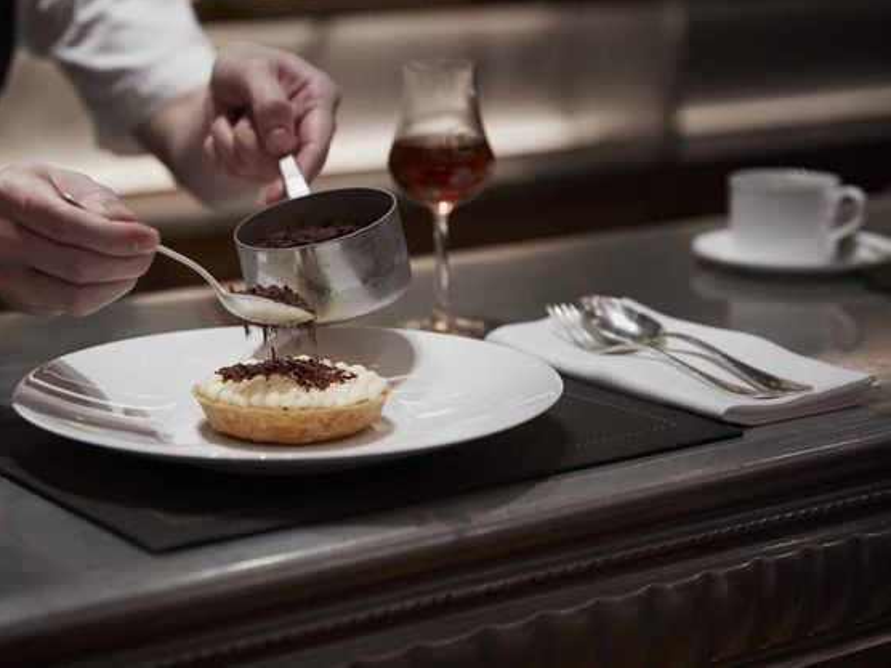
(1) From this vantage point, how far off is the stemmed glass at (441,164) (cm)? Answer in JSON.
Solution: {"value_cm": 140.9}
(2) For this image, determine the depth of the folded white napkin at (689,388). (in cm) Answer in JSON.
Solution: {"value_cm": 122.4}
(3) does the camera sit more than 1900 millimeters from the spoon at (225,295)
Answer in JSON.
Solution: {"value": false}
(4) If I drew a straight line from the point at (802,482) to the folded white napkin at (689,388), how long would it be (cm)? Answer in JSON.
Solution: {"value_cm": 9.3}
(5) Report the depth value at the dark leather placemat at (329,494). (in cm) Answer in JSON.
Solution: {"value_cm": 109.3}
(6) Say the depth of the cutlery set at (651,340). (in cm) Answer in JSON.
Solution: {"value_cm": 131.5}
